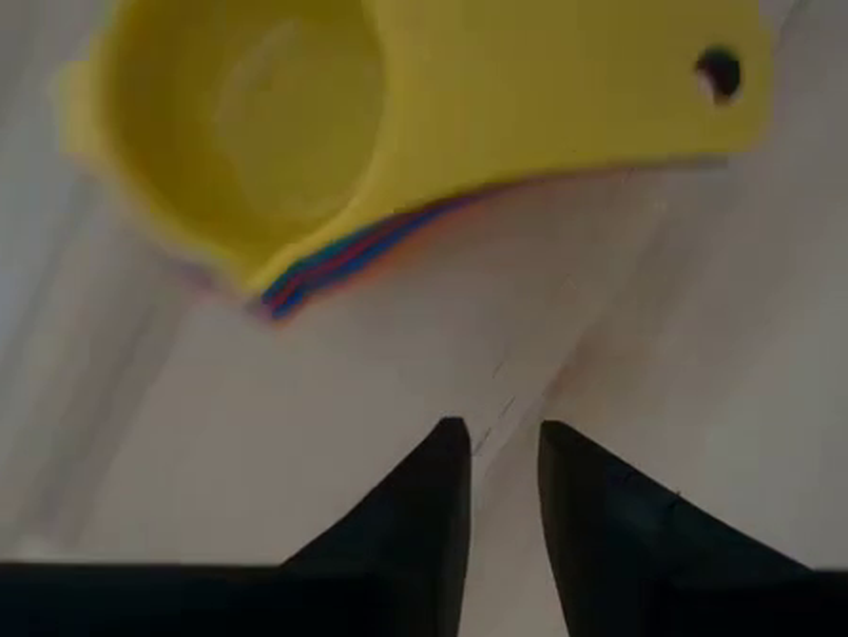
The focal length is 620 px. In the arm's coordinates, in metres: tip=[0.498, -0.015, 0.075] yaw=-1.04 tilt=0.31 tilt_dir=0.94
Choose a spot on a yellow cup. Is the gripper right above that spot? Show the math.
Yellow cup: pixel (284, 120)
Where the gripper would land: (527, 395)
Offset right in the picture: about -0.054 m
Offset up in the picture: about 0.070 m
Picture right, in the arm's axes = (cos(yaw), sin(yaw)) = (cos(-1.04), sin(-1.04)) = (0.506, -0.862)
Picture up, in the arm's axes = (-sin(yaw), cos(yaw)) = (0.862, 0.506)
Move = offset right * picture right + offset up * picture up = -0.054 * (0.506, -0.862) + 0.070 * (0.862, 0.506) = (0.033, 0.082) m
New position = tip + move = (0.498, -0.015) + (0.033, 0.082) = (0.531, 0.067) m
Length of the move = sqrt(0.033^2 + 0.082^2) = 0.088 m
Lined up (within 0.02 m)? 0.088 >= 0.02, so no
